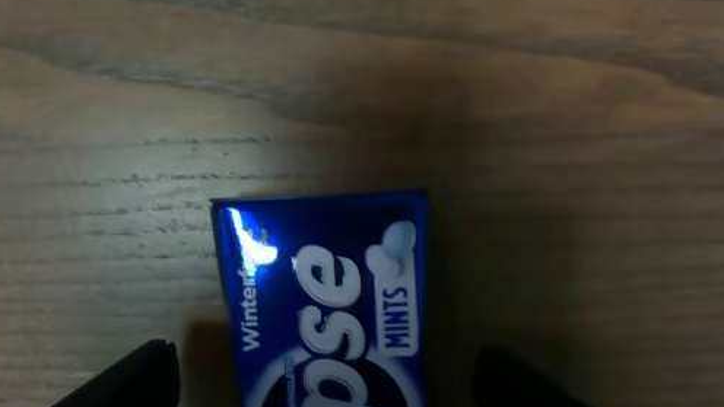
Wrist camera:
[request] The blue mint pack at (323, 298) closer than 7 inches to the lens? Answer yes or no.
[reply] yes
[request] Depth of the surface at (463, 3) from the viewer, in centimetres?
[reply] Approximately 10.3 centimetres.
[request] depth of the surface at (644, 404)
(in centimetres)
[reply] Roughly 10.9 centimetres.
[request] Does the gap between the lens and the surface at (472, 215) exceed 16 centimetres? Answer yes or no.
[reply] no
